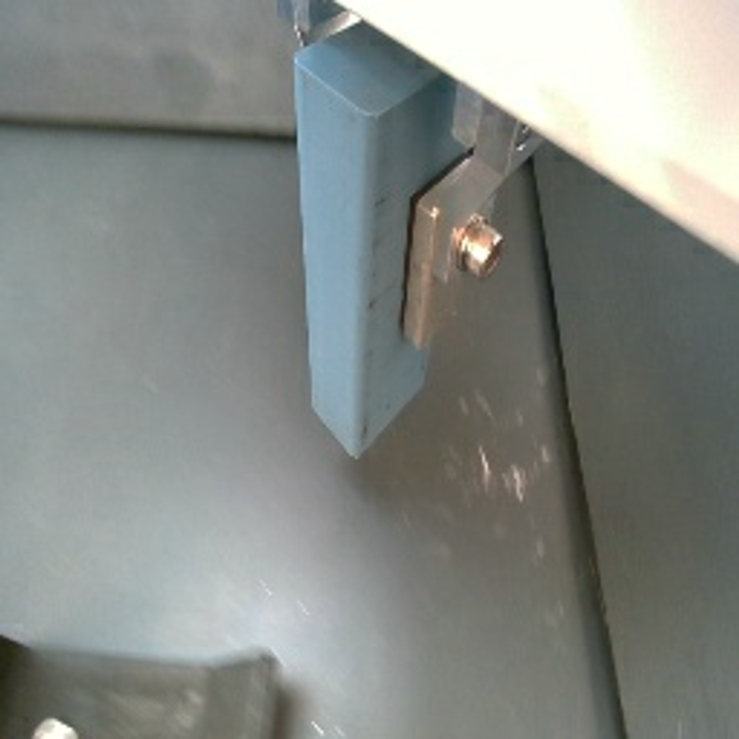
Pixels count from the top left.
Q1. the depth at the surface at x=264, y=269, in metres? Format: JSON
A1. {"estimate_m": 0.264}

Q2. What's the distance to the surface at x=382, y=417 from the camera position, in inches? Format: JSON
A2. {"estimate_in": 6.7}

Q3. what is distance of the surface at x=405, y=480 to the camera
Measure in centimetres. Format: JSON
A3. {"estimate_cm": 20.6}

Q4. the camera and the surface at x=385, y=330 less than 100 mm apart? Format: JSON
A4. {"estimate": false}

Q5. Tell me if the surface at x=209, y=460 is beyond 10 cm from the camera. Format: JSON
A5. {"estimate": true}

